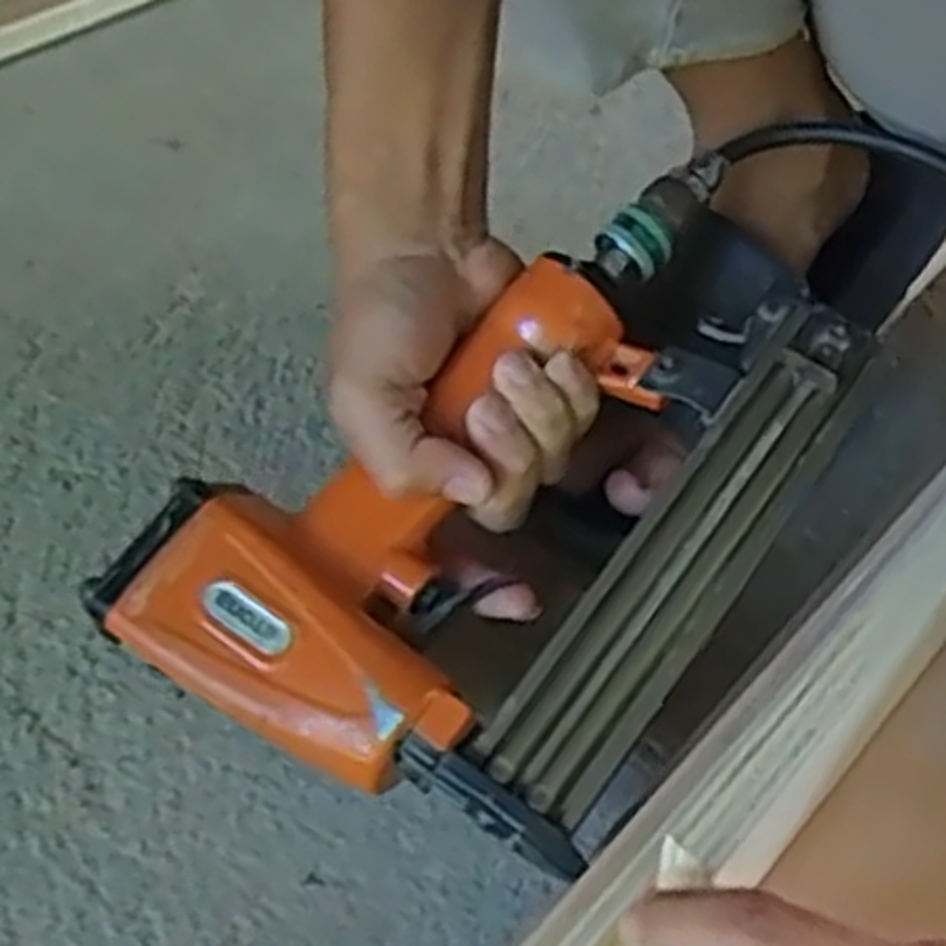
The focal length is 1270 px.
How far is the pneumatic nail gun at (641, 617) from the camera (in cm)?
44.5
